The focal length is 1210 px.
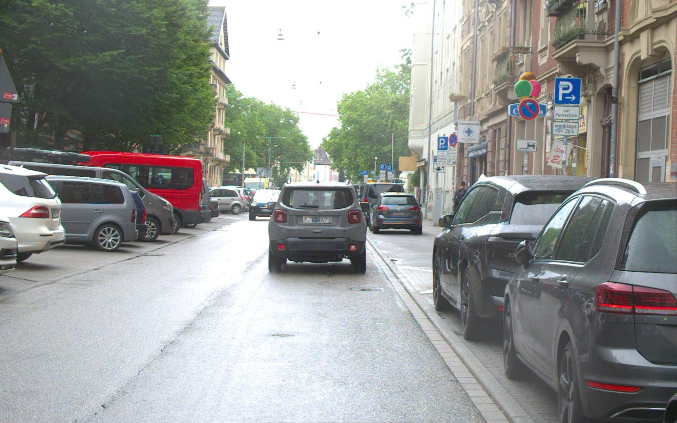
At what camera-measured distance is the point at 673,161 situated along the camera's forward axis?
2070 centimetres

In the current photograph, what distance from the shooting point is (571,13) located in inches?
1023

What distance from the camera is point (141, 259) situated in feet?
82.2

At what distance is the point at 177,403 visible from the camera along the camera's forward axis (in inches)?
337

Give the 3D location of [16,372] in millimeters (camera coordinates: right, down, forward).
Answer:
(-2590, 1333, 9784)

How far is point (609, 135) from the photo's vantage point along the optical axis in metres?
25.0

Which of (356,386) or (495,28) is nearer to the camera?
(356,386)

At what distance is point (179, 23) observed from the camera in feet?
142

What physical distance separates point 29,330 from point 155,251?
15.5 meters

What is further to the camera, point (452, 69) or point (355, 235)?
point (452, 69)

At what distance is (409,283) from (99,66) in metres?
23.3

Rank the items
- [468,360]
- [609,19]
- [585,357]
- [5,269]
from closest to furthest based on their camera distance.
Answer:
1. [585,357]
2. [468,360]
3. [5,269]
4. [609,19]

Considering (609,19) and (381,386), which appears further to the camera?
(609,19)

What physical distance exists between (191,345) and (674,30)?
11717 mm

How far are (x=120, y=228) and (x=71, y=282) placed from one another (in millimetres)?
8656

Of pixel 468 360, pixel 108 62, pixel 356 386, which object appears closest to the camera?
pixel 356 386

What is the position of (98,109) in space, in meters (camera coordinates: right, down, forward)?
(-8.63, -3.51, 43.76)

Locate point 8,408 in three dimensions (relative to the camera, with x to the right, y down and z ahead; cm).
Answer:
(-227, 139, 837)

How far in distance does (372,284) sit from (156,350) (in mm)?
8235

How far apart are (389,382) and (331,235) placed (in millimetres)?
11691

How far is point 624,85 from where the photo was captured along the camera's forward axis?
22776 mm

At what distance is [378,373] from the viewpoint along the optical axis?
10045mm

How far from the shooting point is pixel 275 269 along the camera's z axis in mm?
22329
